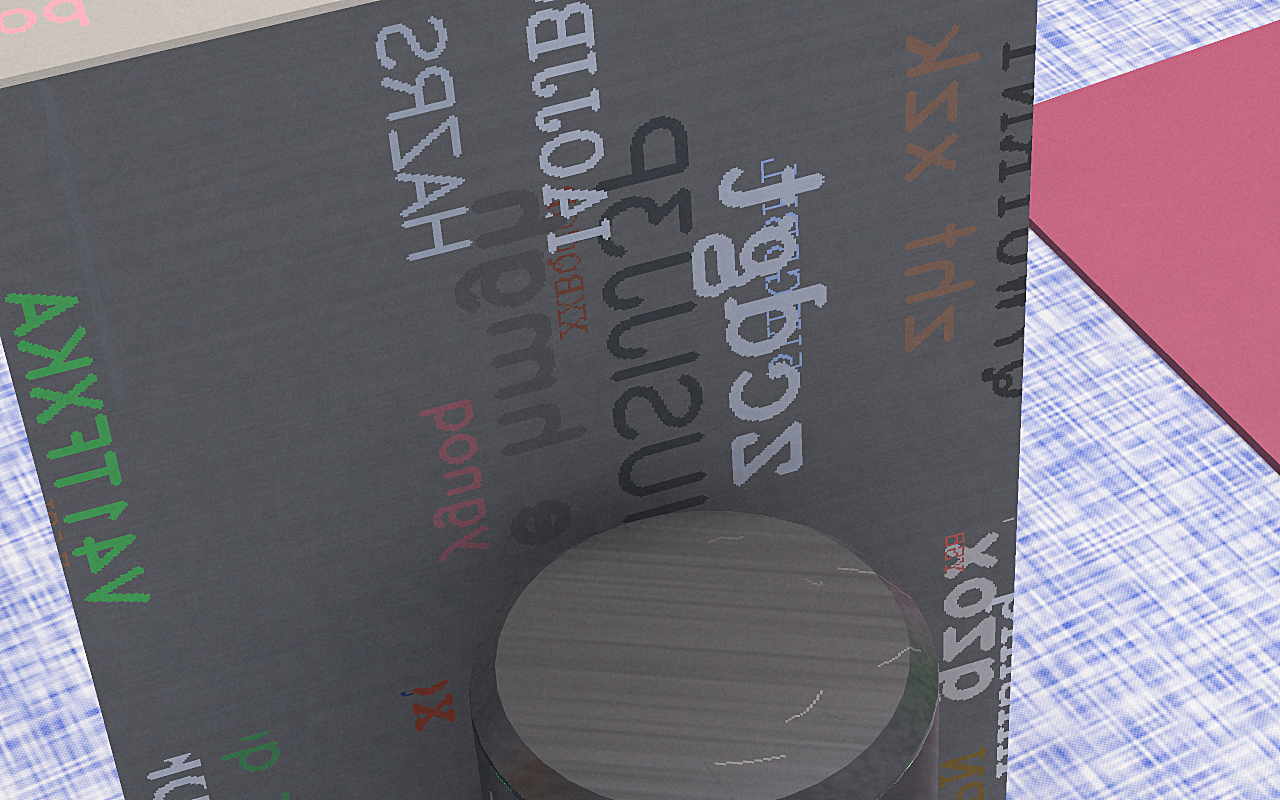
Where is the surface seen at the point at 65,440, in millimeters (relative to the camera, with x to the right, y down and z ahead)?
(-79, 6, 390)

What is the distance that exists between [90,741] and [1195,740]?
8.44 inches

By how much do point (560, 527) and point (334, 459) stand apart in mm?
41

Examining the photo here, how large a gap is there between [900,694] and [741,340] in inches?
2.47

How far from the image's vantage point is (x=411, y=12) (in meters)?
0.365

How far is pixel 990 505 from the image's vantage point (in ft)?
1.508

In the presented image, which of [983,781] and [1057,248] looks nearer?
[983,781]

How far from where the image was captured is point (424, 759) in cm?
45.3

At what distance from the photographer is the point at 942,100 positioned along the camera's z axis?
1.324 ft

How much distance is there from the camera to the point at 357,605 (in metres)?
0.427

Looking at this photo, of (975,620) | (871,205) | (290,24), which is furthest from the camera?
(975,620)

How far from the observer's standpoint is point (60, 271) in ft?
1.221

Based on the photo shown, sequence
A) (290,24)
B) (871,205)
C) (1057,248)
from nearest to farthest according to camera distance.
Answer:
(290,24) < (871,205) < (1057,248)

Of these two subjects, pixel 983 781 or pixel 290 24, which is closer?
pixel 290 24

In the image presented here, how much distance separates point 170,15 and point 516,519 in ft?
0.337

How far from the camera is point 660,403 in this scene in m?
0.422

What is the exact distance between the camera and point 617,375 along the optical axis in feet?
1.363

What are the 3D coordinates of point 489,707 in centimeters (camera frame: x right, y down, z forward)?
(-2.1, 4.3, 39.1)

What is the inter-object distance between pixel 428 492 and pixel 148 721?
0.185ft

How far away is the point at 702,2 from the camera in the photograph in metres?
0.379

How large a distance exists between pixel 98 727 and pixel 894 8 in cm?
24.9

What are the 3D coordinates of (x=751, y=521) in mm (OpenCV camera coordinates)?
(16, 18, 414)

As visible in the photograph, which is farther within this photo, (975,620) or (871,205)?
(975,620)
